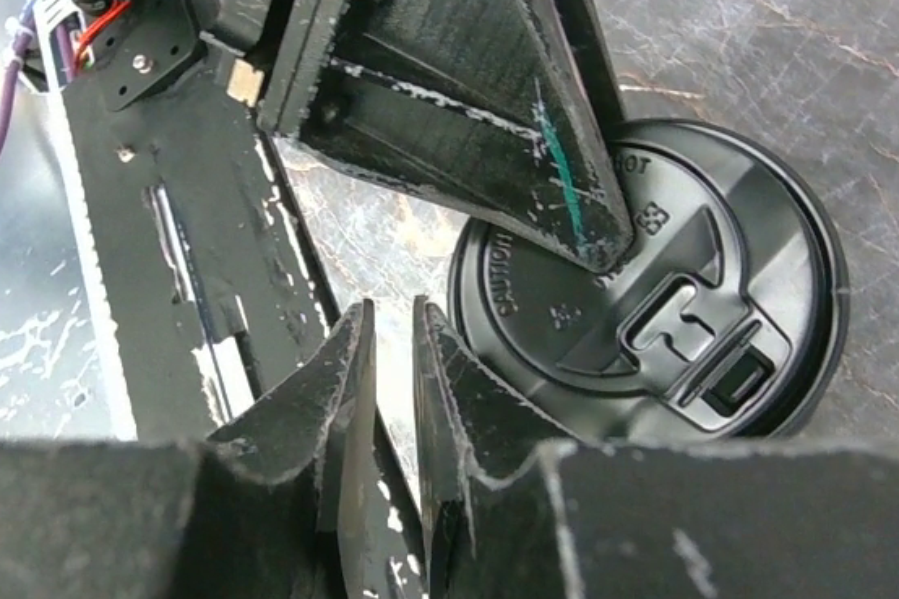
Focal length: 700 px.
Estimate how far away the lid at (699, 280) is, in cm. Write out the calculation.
Real span ≈ 8.7 cm
Edge pixels: (451, 280), (846, 280)
Span in pixels = 846 - 451 = 395 px
Depth = focal length * real span / span in pixels = 700 * 8.7 / 395 = 15.4 cm
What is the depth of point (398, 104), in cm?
15.9
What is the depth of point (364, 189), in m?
0.323
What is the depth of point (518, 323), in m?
0.169
